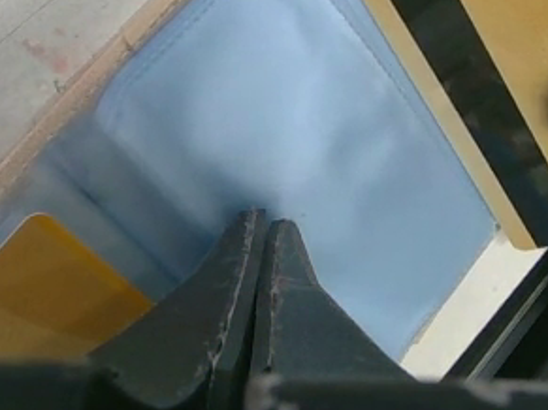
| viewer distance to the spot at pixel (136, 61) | 135 millimetres |
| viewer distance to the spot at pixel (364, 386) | 33 millimetres |
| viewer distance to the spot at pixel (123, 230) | 140 millimetres |
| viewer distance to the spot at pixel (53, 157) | 132 millimetres |
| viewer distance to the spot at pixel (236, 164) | 148 millimetres |
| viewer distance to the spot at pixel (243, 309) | 97 millimetres |
